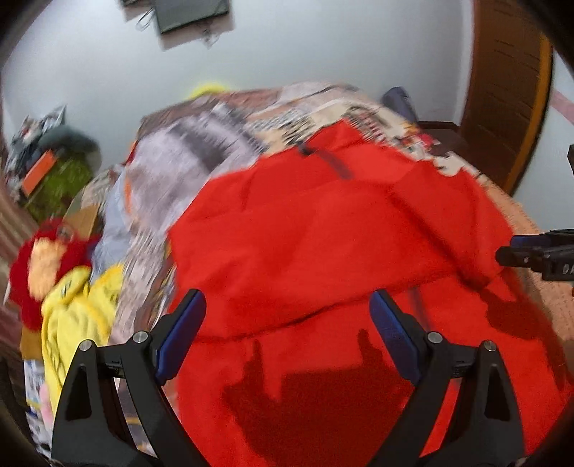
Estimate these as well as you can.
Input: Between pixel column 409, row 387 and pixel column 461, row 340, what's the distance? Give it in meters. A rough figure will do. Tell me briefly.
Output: The distance of pixel column 409, row 387 from pixel column 461, row 340 is about 0.07 m.
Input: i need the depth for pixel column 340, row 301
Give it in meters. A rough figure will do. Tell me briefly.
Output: From the lens, pixel column 340, row 301 is about 0.19 m away.
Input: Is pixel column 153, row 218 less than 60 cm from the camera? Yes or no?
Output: Yes.
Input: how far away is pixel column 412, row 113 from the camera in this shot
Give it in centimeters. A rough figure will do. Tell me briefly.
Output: Looking through the camera, pixel column 412, row 113 is about 115 cm away.
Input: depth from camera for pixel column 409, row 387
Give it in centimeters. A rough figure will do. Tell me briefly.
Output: In camera coordinates, pixel column 409, row 387 has a depth of 13 cm.
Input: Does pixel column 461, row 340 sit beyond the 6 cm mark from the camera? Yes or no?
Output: Yes.
